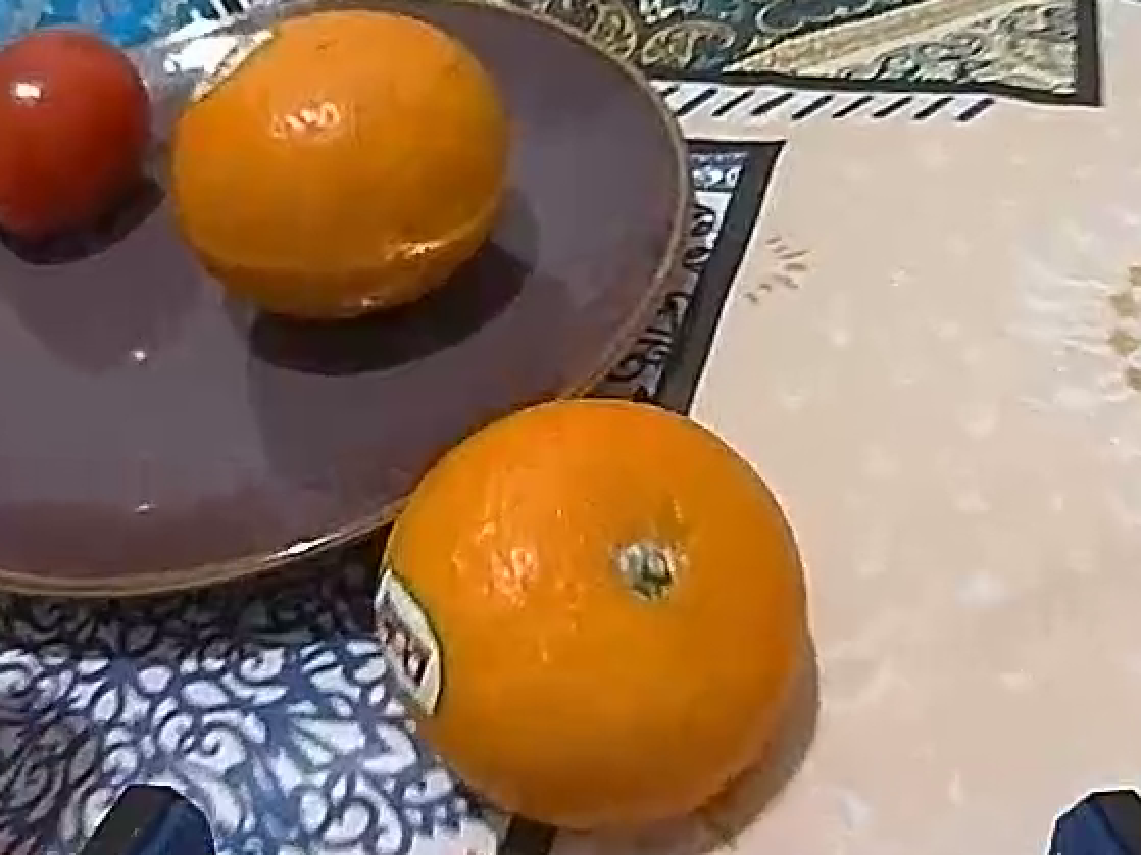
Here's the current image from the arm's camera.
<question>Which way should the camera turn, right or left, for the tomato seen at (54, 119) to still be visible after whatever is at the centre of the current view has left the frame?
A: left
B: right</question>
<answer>A: left</answer>
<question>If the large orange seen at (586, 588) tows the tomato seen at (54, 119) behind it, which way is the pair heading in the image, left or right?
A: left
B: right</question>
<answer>B: right</answer>
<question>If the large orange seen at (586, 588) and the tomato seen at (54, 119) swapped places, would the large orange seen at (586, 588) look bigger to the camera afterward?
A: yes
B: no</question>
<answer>B: no</answer>
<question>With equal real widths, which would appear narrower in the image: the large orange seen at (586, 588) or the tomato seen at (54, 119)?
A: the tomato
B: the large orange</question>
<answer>A: the tomato</answer>
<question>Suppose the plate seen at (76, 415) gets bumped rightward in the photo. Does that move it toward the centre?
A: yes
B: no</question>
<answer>A: yes</answer>
